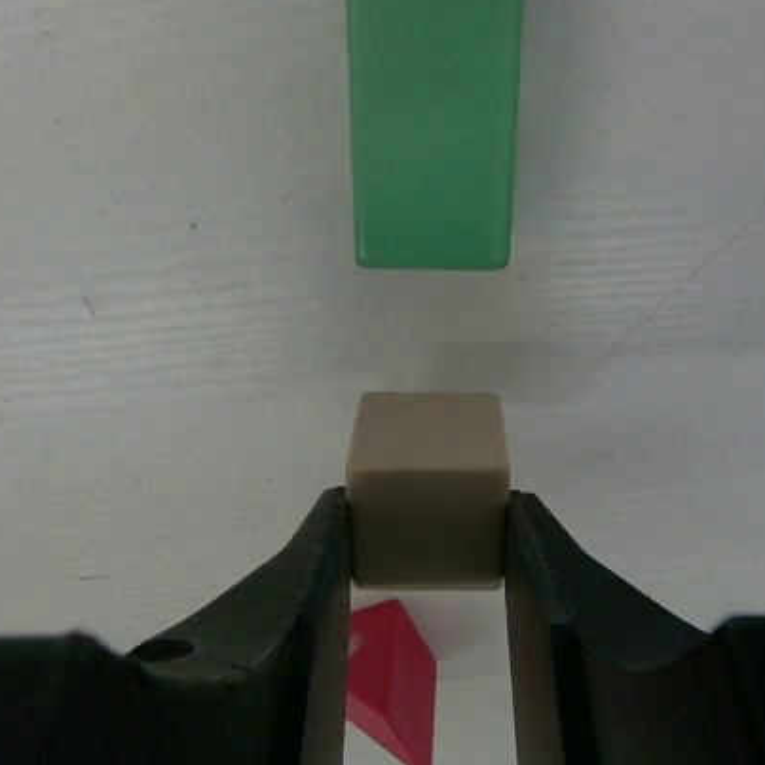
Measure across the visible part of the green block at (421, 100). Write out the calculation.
Actual size ~ 2.9 cm
Opposite edges: (352, 100), (517, 100)
Apparent size = 517 - 352 = 165 px
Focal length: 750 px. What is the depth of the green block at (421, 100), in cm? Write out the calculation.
Distance = focal length * actual size / apparent size = 750 * 2.9 / 165 = 13.2 cm
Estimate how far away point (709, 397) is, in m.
0.187
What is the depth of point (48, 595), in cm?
22.3
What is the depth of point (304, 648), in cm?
7.2
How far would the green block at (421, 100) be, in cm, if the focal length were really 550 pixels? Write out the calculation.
Distance = focal length * actual size / apparent size = 550 * 2.9 / 165 = 9.7 cm
